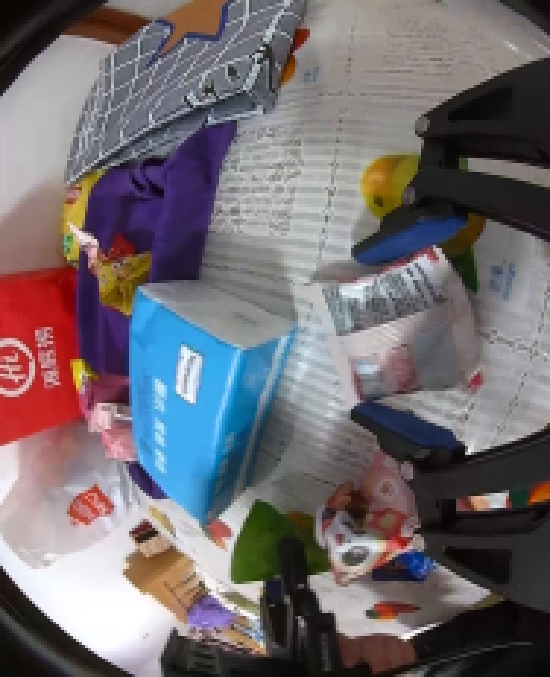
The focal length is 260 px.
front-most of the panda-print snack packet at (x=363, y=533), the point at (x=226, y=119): The panda-print snack packet at (x=363, y=533).
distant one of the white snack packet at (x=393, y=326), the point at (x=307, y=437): The point at (x=307, y=437).
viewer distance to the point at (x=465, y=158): 8.2cm.
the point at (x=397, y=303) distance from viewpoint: 10.0cm.
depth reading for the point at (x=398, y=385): 10.4cm.
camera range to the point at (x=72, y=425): 31.1cm.
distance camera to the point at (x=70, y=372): 27.8cm.
